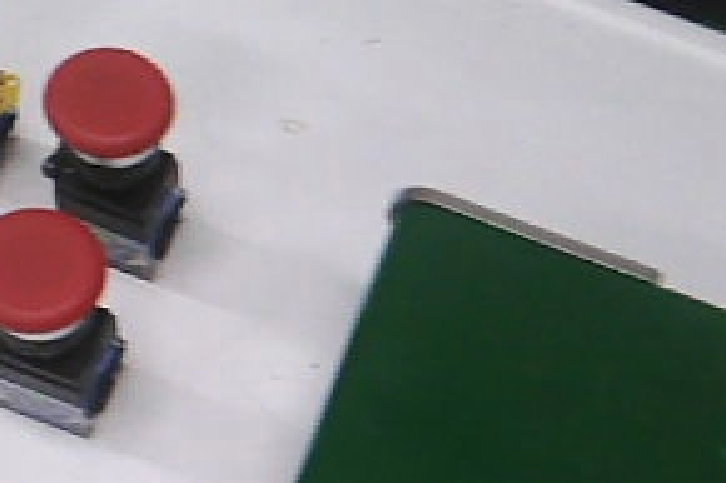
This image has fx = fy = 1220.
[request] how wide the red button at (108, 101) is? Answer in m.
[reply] 0.036
